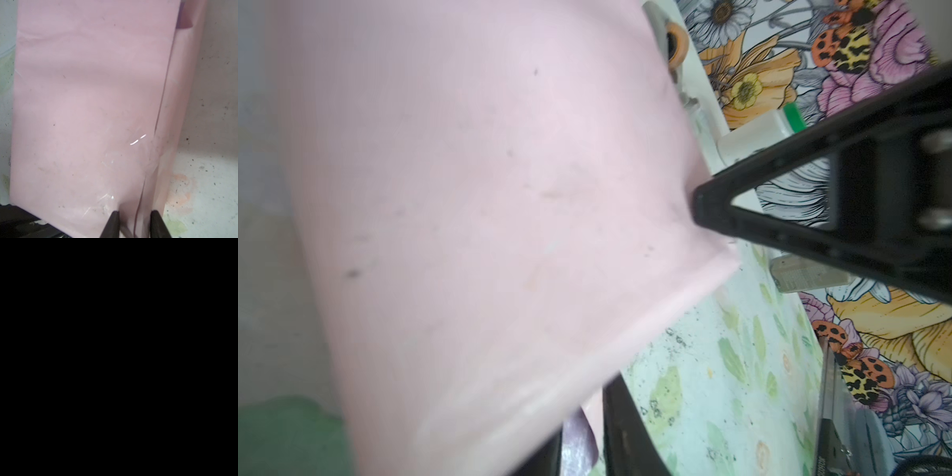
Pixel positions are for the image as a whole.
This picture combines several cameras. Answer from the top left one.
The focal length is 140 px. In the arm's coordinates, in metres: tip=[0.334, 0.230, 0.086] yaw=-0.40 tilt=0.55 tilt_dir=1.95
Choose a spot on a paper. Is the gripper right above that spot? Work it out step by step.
Paper: pixel (89, 111)
Spot straight below the gripper: (133, 218)
Offset right in the image ≈ -0.029 m
Offset up in the image ≈ 0.065 m
Image right, in the arm's axes = (cos(yaw), sin(yaw)) = (cos(-0.40), sin(-0.40)) = (0.921, -0.389)
Image up, in the arm's axes = (-sin(yaw), cos(yaw)) = (0.389, 0.921)
Move = offset right · image right + offset up · image up = -0.029 · (0.921, -0.389) + 0.065 · (0.389, 0.921) = (-0.001, 0.071) m
New position = tip + move = (0.334, 0.230) + (-0.001, 0.071) = (0.333, 0.301) m
Distance to move = √((-0.001)² + 0.071²) = 0.071 m
Lined up (within 0.02 m)? 0.071 ≥ 0.02, so no
